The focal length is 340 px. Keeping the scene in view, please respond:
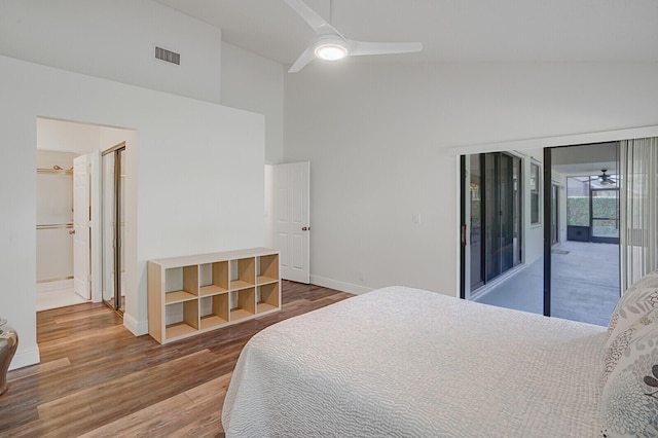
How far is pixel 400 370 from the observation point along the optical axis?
1.35 meters

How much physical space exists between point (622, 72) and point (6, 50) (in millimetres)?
5390

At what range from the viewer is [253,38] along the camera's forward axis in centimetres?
477

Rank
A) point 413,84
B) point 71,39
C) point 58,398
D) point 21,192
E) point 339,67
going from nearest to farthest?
point 58,398 < point 21,192 < point 71,39 < point 413,84 < point 339,67

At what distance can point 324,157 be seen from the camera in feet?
17.5

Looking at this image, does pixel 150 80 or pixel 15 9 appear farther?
pixel 150 80

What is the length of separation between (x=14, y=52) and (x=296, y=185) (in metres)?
3.54

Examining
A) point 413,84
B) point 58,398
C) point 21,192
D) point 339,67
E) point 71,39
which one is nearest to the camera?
point 58,398

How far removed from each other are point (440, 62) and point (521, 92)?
38.8 inches

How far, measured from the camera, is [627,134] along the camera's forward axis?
2.89 metres

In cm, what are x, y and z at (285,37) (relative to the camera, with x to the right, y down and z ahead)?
(-58, -240, 455)

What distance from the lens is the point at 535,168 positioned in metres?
3.50

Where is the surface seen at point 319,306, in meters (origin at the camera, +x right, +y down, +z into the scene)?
(-0.12, 1.12, 4.39)

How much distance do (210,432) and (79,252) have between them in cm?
399

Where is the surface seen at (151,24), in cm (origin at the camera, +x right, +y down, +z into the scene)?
(-200, -220, 389)

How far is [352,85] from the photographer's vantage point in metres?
4.93

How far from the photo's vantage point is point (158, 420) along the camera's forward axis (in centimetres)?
210

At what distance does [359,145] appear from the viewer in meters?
4.89

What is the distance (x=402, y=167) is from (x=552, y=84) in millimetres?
1757

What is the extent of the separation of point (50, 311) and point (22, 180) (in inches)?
85.3

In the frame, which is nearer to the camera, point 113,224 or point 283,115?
point 113,224

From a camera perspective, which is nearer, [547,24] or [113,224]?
[547,24]

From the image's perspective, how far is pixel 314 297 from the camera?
15.8 ft
